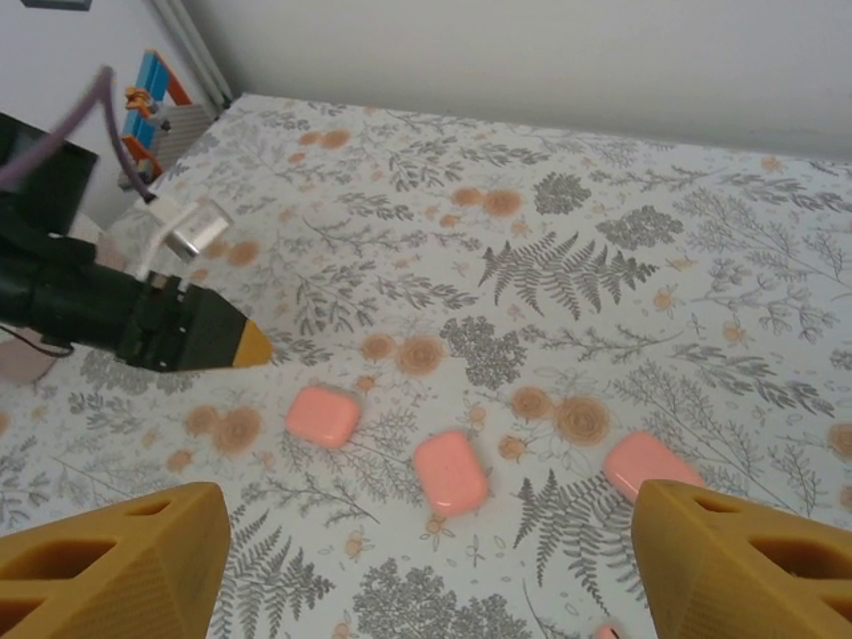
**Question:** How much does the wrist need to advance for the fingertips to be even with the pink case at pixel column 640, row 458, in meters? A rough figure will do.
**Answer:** 0.20

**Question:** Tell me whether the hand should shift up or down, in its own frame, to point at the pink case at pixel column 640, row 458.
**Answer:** down

